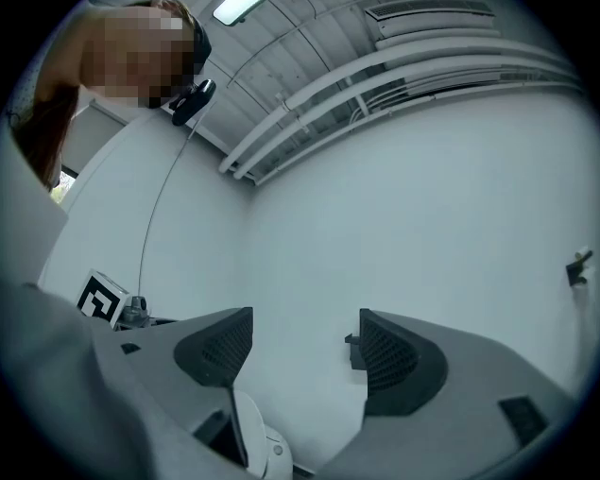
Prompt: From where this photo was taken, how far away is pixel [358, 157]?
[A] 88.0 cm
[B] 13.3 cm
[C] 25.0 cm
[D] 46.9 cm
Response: [A] 88.0 cm

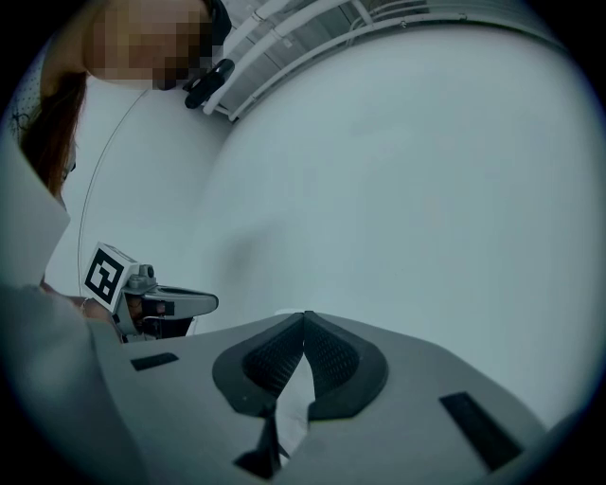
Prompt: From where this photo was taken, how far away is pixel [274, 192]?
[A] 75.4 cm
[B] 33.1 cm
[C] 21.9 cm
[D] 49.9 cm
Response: [B] 33.1 cm

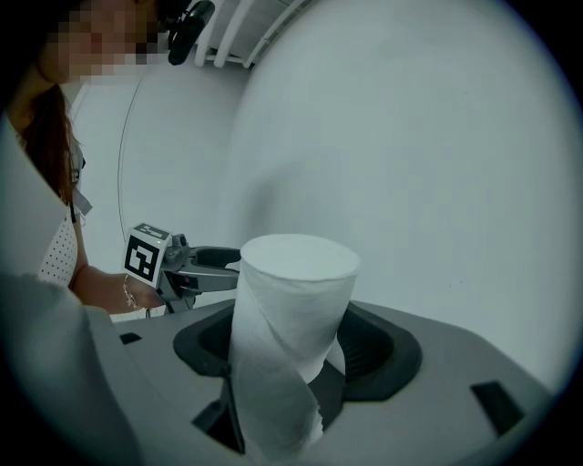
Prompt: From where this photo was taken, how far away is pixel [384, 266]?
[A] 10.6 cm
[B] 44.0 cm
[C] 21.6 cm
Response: [A] 10.6 cm

